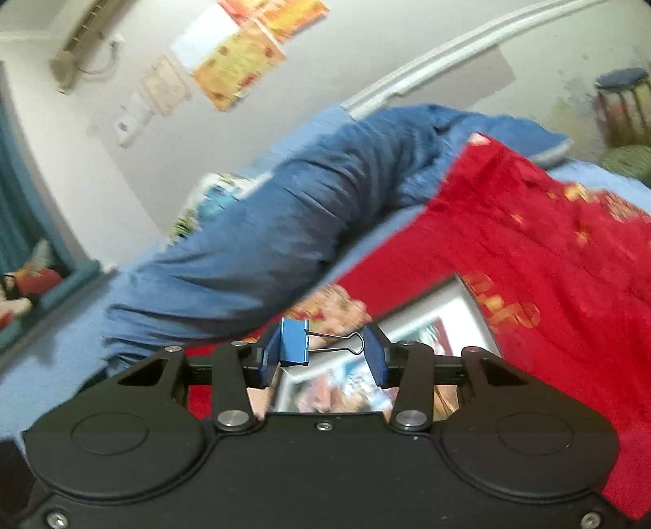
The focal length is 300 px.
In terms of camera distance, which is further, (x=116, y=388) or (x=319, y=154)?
(x=319, y=154)

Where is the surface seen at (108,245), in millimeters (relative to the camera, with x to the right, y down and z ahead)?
(-977, -49, 1123)

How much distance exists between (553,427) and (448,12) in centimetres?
138.6

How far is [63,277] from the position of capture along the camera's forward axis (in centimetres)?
97.0

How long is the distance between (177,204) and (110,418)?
1.525m

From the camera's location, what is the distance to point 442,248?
1.666 ft

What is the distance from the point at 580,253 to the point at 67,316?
138.9 cm

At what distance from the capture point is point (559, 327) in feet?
0.797

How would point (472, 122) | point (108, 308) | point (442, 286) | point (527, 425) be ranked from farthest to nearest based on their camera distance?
point (108, 308) → point (472, 122) → point (442, 286) → point (527, 425)

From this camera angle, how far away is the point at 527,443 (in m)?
0.040

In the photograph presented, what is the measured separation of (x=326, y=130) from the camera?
1126 millimetres

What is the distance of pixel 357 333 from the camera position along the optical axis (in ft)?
1.430

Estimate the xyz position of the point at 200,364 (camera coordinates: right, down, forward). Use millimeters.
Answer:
(-40, 35, 87)

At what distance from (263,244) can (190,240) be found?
223 mm

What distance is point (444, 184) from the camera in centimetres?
64.6

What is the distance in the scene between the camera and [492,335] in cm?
26.1

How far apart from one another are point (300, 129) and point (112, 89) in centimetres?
110.7

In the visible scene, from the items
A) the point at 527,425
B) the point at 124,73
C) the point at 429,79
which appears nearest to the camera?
the point at 527,425

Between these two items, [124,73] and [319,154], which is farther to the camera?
[124,73]

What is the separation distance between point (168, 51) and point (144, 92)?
23.8 cm

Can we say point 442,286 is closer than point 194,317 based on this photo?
Yes

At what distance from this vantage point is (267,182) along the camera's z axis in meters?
0.744

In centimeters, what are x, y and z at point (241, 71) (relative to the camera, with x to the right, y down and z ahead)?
(-34.9, -78.6, 108.4)
